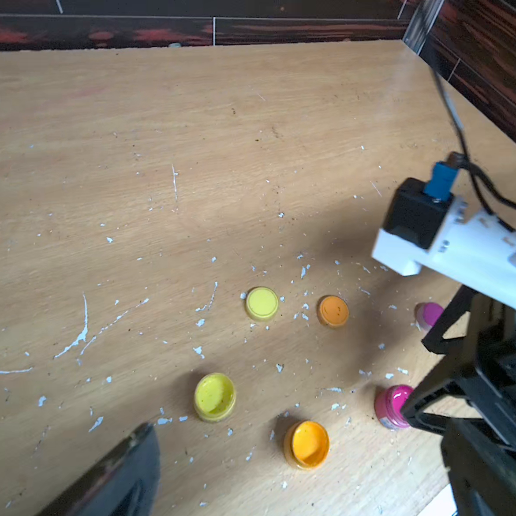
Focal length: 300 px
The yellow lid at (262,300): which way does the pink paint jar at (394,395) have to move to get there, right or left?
left

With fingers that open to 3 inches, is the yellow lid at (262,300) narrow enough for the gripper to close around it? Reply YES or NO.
YES

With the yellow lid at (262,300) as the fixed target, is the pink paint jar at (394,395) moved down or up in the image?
up

